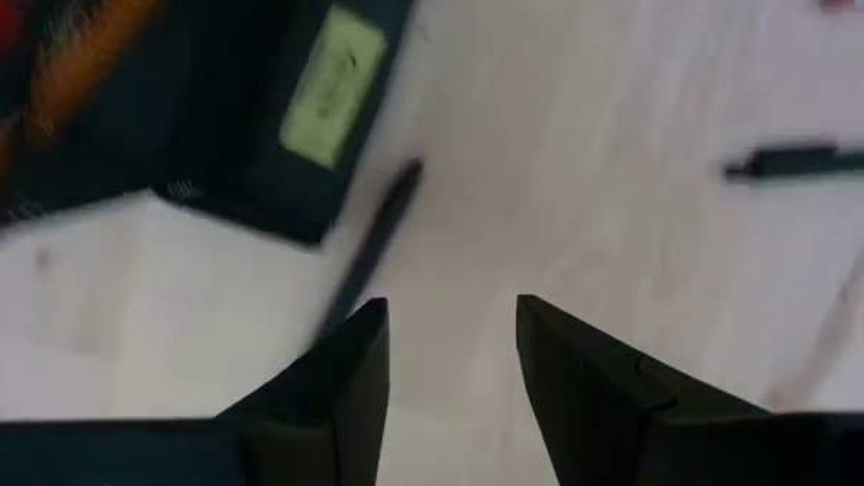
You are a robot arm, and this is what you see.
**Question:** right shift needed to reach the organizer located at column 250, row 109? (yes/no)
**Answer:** No

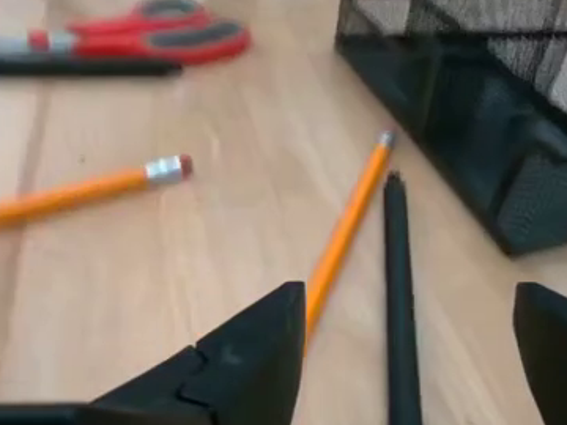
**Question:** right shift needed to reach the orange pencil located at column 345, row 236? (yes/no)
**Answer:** No

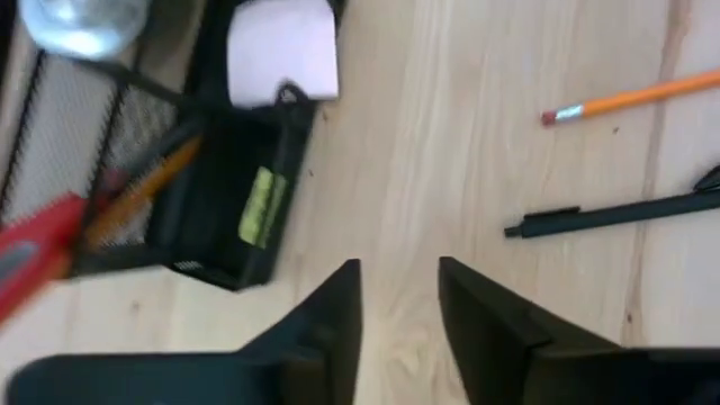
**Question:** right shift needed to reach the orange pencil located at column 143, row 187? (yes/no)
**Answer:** No

